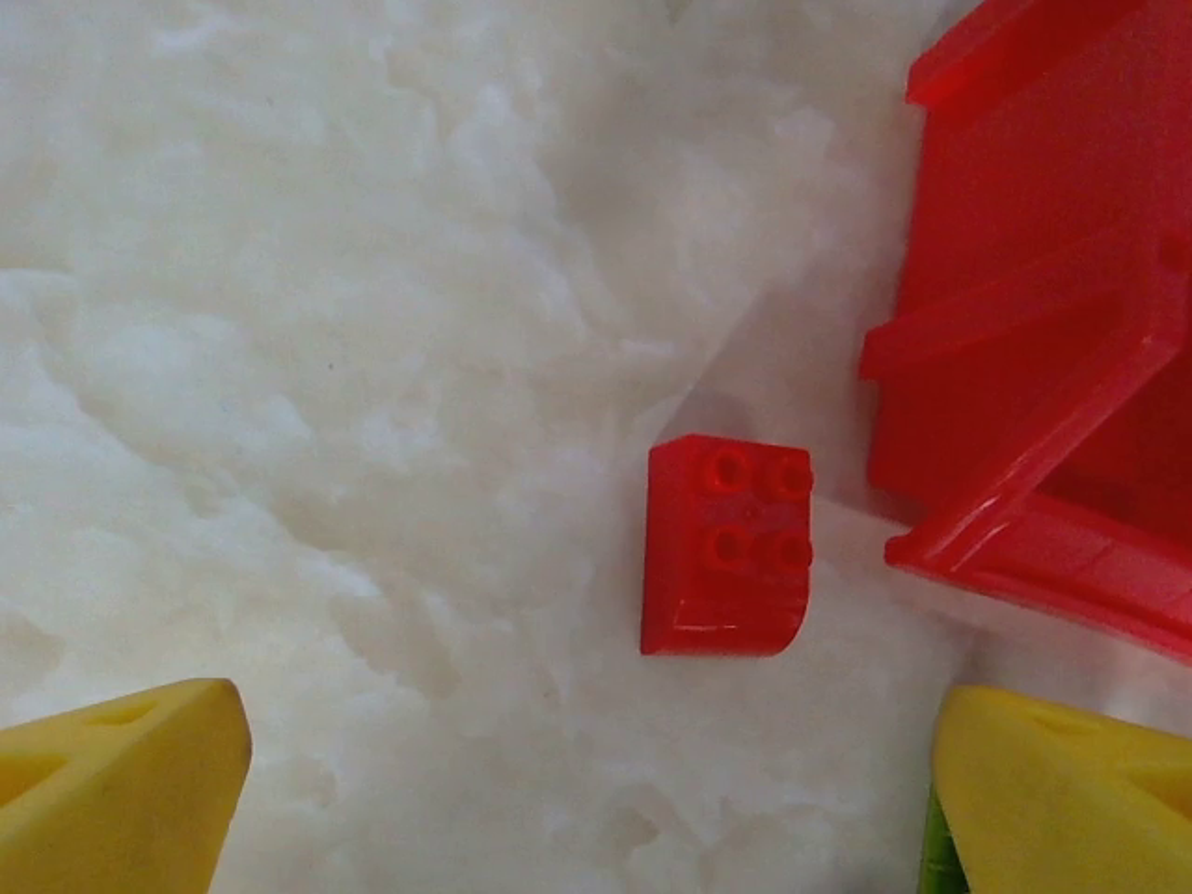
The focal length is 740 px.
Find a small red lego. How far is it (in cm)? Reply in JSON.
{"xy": [731, 544], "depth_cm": 15.3}
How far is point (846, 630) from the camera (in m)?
0.185
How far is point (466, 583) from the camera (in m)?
0.154
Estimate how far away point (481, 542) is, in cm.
15.6
